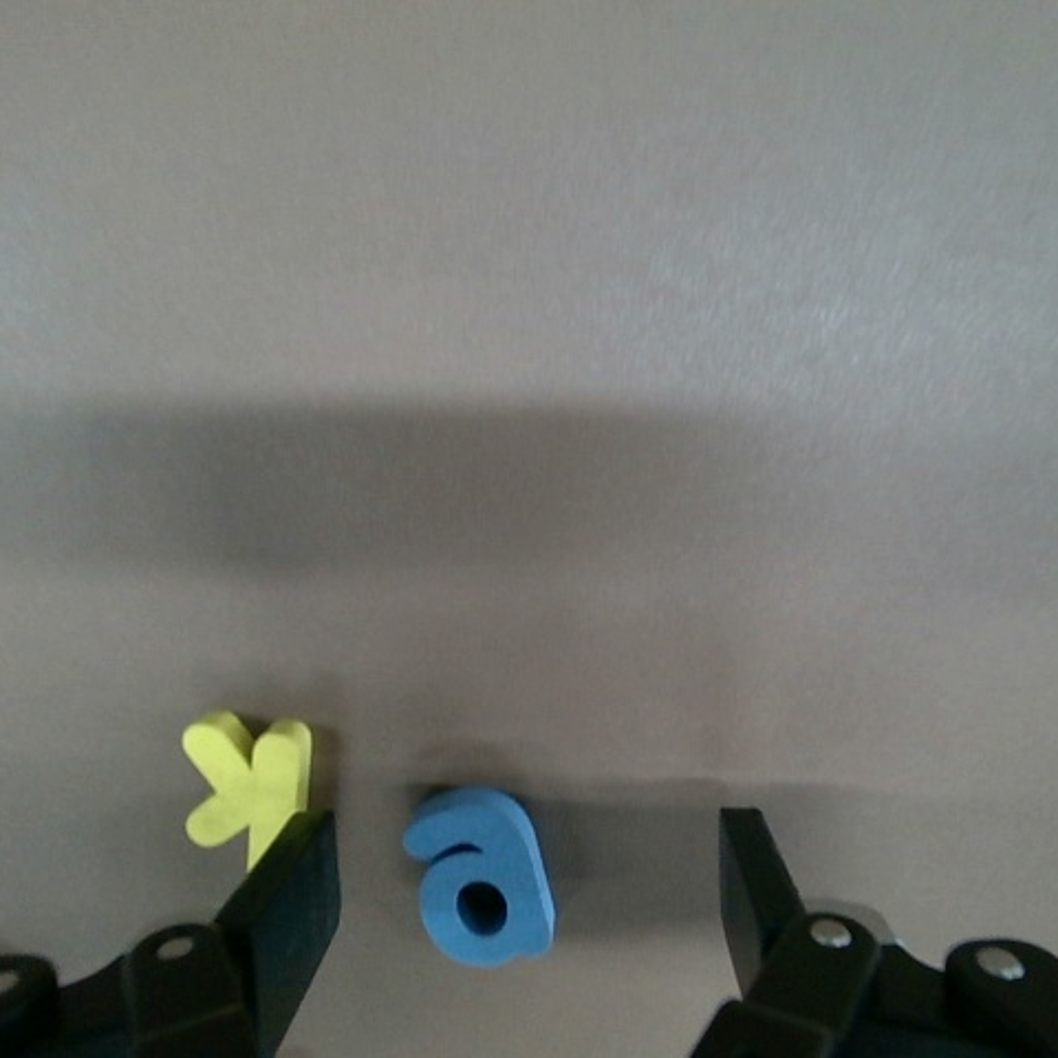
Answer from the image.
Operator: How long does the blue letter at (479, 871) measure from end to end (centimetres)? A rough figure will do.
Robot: about 4 centimetres
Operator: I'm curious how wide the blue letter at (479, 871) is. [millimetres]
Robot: about 24 millimetres
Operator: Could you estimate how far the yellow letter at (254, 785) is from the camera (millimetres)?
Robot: about 157 millimetres
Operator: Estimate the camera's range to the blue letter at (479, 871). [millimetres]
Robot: about 160 millimetres
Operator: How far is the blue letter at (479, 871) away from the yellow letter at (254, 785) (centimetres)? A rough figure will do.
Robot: about 4 centimetres
